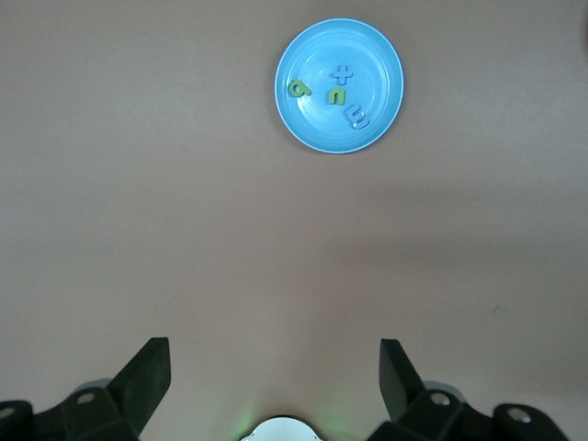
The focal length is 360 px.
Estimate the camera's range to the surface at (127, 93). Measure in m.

0.589 meters.

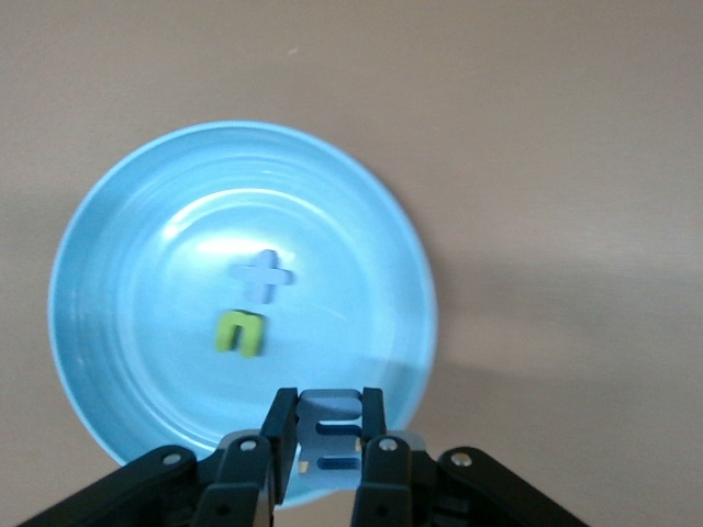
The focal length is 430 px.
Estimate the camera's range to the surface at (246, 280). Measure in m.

0.233 meters.

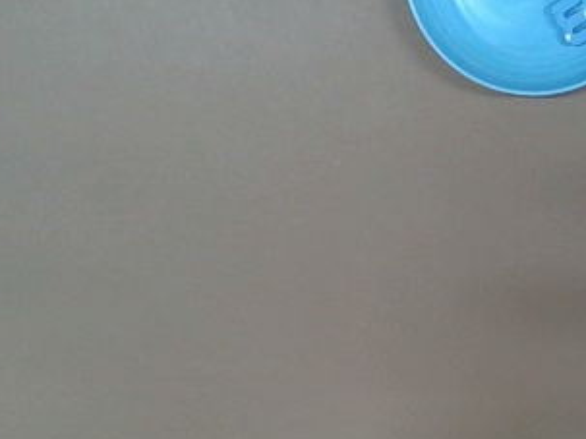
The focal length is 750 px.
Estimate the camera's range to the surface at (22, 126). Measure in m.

0.673 meters.

